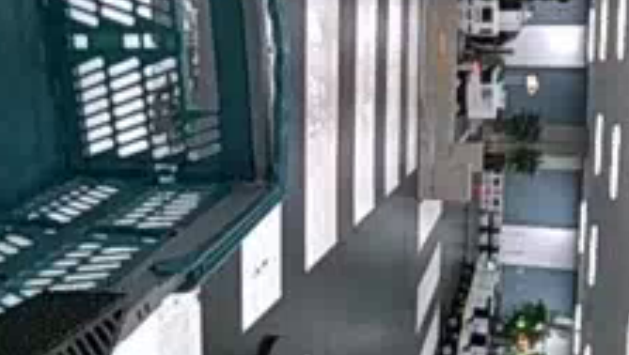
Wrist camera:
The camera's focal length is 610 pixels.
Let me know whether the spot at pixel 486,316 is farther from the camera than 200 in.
Yep.

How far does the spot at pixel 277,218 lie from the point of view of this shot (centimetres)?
282.8 cm.

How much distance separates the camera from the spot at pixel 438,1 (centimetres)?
679.9 cm.

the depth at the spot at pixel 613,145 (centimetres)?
1002.8 cm.

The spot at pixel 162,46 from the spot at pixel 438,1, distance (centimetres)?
687.7 cm.

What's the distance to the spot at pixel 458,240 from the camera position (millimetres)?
11032 mm.

